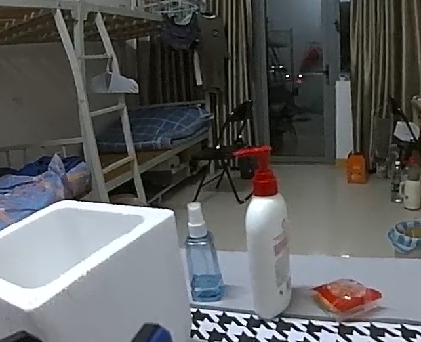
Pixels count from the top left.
- Could you estimate how far the spot at pixel (19, 1) is from the camera, in m? A rough figure will do. Just the number.
= 1.5
- Okay, the spot at pixel (377, 241) versus the spot at pixel (257, 201): which one's closer to the camera?
= spot at pixel (257, 201)
- Depth to the spot at pixel (342, 135), please. Report lengths in m. A rough figure will do. Just the number.
= 3.7
- For the spot at pixel (184, 37) and the spot at pixel (402, 208), whose distance to the camera is larger?
= spot at pixel (184, 37)
- How far is the spot at pixel (377, 241) to the spot at pixel (257, 201), in m? A rough figure will do. Just the number.
= 1.9
- How far into the scene is the spot at pixel (353, 130), counting from the camera, in m? A rough figure will do. Just the number.
= 3.5
- Taking depth into account, what's the distance between the spot at pixel (353, 130) and the spot at pixel (19, 1), in m? A rough figure will do. Just the number.
= 3.0
